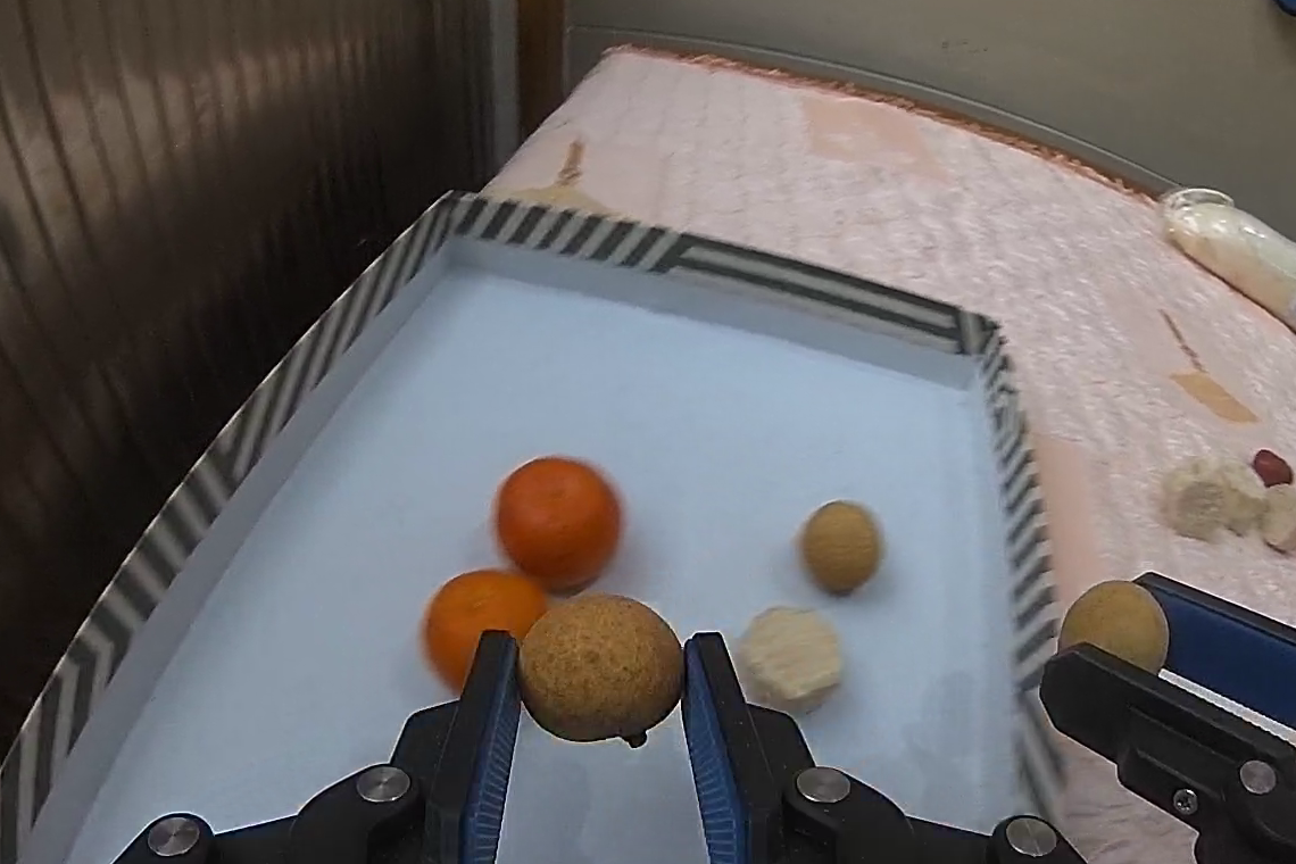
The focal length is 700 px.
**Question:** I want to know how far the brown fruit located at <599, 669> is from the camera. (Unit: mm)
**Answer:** The depth is 108 millimeters.

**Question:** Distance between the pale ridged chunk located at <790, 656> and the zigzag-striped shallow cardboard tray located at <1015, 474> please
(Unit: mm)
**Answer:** approx 98 millimeters

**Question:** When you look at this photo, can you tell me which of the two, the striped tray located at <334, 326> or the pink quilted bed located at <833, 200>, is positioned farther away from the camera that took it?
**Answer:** I think the pink quilted bed.

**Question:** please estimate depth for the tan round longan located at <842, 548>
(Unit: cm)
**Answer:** I'd estimate 17.8 centimeters.

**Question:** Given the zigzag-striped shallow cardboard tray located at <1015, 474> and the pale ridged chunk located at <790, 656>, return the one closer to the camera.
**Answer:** The pale ridged chunk is the nearer one.

